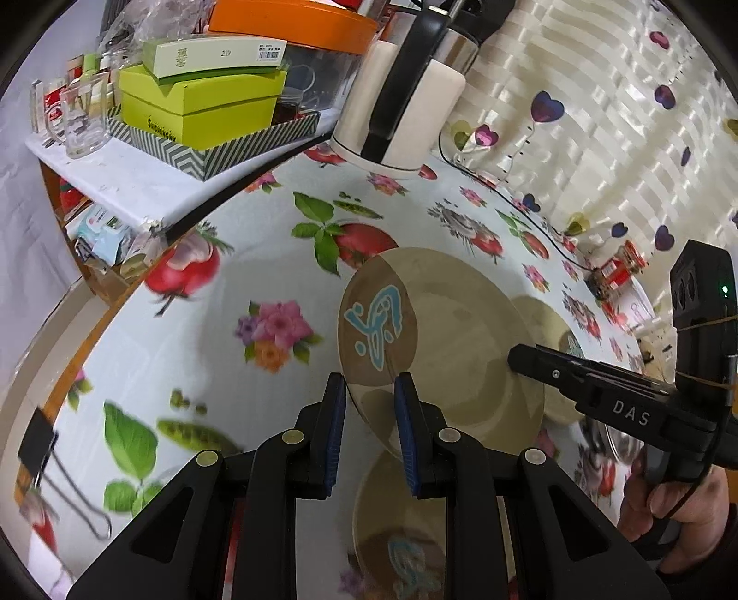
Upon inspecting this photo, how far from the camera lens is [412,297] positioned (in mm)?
157

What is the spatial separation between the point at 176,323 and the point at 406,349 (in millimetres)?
147

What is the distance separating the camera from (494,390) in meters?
0.162

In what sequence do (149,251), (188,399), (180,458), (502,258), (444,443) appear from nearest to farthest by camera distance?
(444,443) → (180,458) → (188,399) → (149,251) → (502,258)

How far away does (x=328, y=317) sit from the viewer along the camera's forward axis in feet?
0.665

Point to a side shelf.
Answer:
[120,180]

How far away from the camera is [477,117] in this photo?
1.279 feet

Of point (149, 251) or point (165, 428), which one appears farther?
point (149, 251)

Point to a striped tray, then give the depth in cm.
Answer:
[203, 163], 22.0 cm

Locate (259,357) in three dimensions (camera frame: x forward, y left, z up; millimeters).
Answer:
(169, 67, -30)

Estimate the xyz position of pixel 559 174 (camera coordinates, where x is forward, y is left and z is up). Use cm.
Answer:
(41.2, -37.4, 26.4)

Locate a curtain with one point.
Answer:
(600, 116)

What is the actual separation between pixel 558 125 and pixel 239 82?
49.7cm

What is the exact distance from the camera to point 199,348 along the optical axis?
15.6cm

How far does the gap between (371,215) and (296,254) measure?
104mm

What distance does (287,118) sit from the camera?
33.4 centimetres

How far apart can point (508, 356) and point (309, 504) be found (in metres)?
0.153

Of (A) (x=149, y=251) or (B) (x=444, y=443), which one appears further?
(A) (x=149, y=251)

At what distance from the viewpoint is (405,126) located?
11.69 inches

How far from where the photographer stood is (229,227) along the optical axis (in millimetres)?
214
